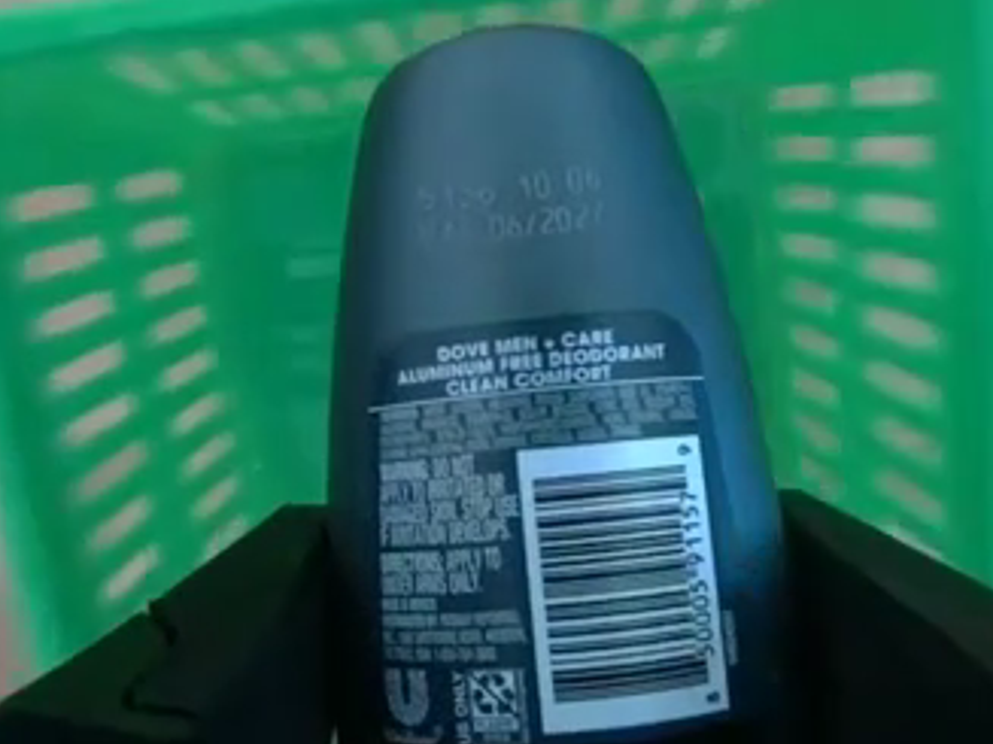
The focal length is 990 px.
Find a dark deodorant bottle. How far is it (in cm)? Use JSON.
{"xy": [560, 557], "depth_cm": 8.0}
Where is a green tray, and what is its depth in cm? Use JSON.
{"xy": [129, 119], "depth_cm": 14.1}
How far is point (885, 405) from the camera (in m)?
0.132
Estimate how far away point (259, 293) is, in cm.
16.7
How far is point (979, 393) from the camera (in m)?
0.110
